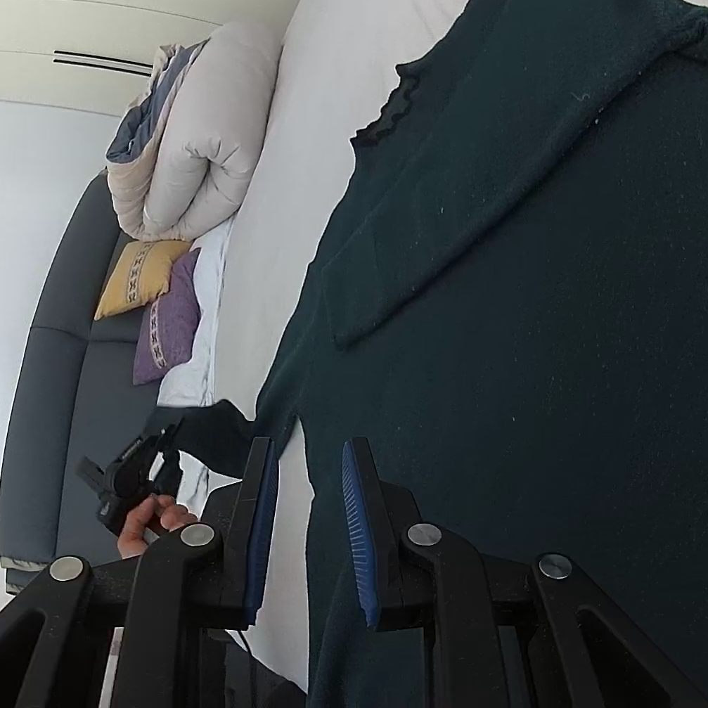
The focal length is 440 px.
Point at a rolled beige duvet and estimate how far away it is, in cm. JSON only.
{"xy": [195, 147], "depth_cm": 116.3}
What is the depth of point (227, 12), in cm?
203.9
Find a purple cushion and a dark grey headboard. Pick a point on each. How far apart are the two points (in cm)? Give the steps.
Purple cushion: pixel (170, 327), depth ≈ 146.3 cm
Dark grey headboard: pixel (54, 380), depth ≈ 157.7 cm
Offset across the image ≈ 59.8 cm
Depth offset = 157.7 - 146.3 = 11.4 cm
Total distance = sqrt(offset across the image^2 + depth offset^2) = sqrt(59.8^2 + 11.4^2) = 60.9 cm
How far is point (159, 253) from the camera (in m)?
1.606
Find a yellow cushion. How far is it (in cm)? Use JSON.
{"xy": [138, 285], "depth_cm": 159.3}
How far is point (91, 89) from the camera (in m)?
2.412
